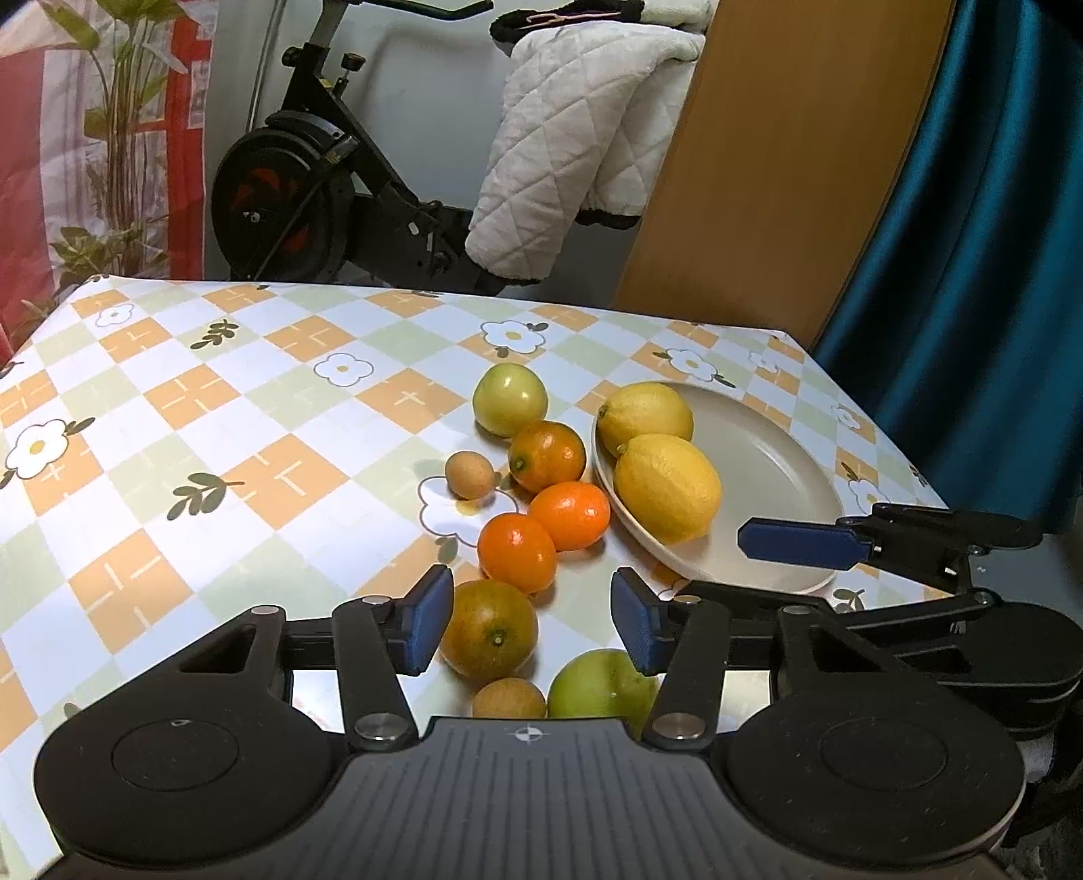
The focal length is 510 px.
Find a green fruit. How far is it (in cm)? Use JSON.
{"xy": [510, 398], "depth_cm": 30.2}
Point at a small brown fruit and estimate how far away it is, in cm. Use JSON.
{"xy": [469, 476], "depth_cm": 27.0}
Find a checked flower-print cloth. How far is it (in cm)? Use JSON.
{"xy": [204, 420], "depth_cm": 27.0}
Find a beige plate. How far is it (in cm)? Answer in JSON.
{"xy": [765, 461], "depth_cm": 36.3}
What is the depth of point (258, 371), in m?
0.317
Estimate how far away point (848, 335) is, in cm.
60.9
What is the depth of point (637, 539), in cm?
26.3
